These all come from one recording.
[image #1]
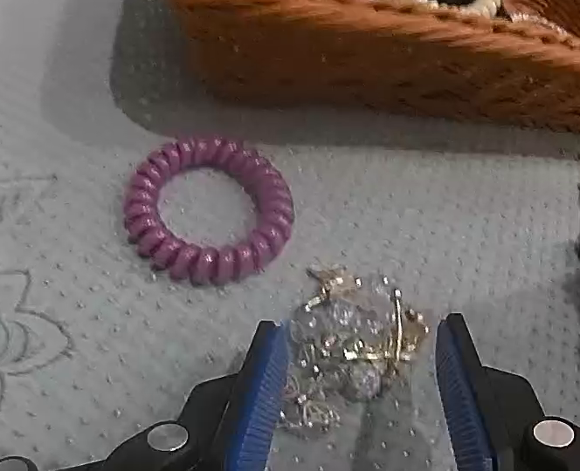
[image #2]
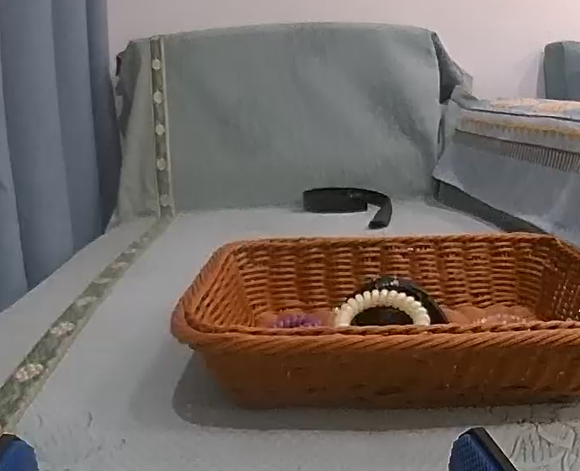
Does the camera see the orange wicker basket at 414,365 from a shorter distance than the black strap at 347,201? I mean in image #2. yes
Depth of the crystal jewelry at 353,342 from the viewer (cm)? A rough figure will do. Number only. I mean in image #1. 15
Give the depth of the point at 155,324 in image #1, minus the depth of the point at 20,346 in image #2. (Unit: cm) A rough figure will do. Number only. -27
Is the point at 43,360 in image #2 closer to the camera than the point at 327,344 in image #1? no
